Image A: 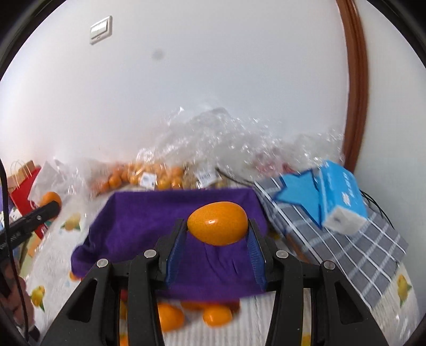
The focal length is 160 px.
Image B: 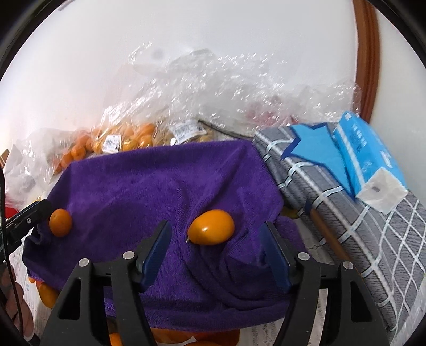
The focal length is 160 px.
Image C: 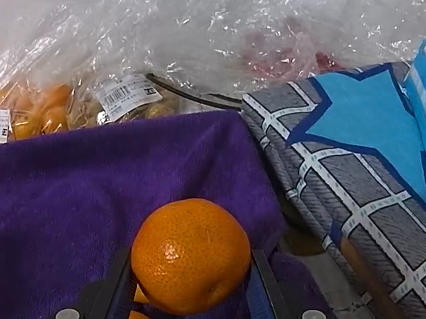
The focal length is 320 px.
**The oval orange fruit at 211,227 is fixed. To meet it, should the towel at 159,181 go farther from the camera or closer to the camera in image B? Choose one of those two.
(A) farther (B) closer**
B

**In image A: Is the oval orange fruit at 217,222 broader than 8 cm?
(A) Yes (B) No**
B

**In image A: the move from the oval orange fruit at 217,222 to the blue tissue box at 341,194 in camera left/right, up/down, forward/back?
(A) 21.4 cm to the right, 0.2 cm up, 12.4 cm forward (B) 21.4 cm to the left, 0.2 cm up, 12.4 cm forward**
A

